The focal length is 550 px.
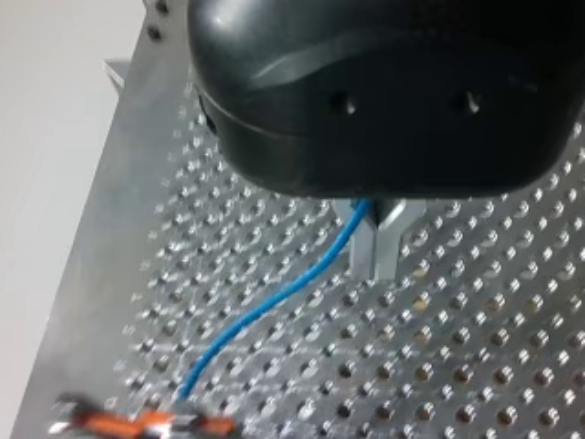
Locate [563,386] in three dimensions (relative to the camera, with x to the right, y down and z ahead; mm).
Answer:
(136, 84, 270)

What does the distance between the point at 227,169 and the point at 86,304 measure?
11.9 centimetres

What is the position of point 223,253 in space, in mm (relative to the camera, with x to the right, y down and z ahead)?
(-41, 20, 337)

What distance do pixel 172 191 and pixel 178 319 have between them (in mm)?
90

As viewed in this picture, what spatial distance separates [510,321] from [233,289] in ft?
0.511

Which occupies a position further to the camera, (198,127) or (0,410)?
(198,127)

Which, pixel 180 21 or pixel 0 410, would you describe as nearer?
pixel 0 410

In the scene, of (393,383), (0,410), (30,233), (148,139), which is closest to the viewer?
(393,383)

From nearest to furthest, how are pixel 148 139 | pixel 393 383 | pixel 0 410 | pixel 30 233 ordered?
pixel 393 383, pixel 0 410, pixel 30 233, pixel 148 139

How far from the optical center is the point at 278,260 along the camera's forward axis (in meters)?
0.330

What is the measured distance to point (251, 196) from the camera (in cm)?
35.8

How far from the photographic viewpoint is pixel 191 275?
1.090 ft

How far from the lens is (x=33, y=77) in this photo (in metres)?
0.447

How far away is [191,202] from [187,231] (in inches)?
0.85

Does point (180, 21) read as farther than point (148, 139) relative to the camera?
Yes

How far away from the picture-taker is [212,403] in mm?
290

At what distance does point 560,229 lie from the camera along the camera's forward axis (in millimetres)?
316

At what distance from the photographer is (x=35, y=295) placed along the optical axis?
34.1cm

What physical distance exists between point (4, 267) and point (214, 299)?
136 mm

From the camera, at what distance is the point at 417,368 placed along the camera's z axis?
0.285 m

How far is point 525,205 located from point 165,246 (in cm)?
21.9

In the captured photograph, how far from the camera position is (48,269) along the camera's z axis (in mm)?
350

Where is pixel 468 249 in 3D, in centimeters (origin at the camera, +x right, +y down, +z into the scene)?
(10.2, 1.8, 31.7)
